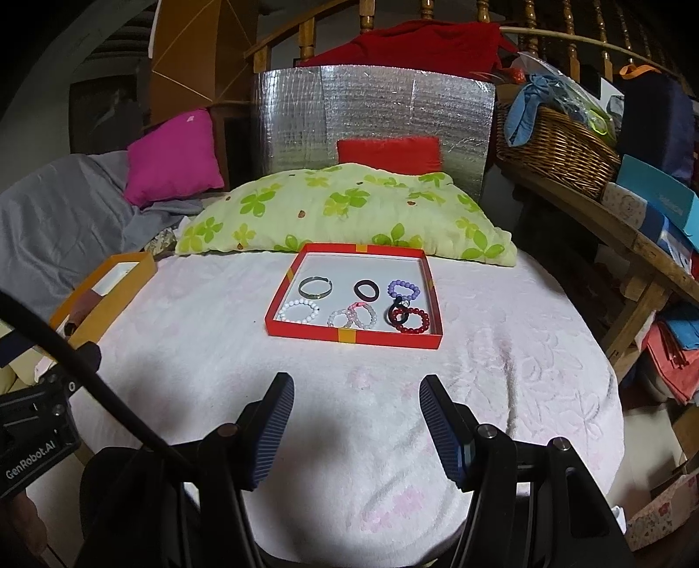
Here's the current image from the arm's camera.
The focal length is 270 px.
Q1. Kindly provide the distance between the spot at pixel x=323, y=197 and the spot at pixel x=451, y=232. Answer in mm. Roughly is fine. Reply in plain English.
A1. ~321 mm

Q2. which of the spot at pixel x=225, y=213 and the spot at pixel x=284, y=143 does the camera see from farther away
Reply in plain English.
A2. The farther one is the spot at pixel x=284, y=143.

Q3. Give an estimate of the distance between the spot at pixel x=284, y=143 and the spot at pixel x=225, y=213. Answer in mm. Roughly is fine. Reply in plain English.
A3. That's roughly 616 mm.

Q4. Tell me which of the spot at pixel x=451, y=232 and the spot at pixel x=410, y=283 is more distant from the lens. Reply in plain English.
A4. The spot at pixel x=451, y=232 is more distant.

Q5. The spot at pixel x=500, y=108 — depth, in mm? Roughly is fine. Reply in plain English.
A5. 625 mm or so.

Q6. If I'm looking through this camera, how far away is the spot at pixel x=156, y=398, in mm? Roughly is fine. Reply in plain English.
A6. 302 mm or so.

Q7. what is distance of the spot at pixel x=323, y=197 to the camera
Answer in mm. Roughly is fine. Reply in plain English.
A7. It's 615 mm away.

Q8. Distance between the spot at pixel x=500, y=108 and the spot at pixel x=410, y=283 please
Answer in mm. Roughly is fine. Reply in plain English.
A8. About 754 mm, straight-line.

